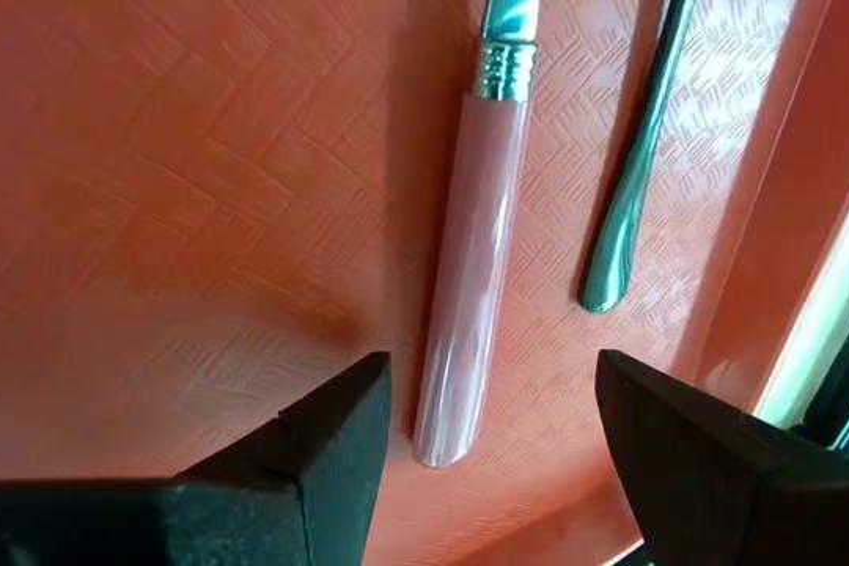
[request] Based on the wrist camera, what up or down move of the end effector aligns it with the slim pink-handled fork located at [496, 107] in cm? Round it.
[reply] Up by 5 cm.
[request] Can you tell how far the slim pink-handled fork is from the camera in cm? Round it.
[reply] Approx. 9 cm.
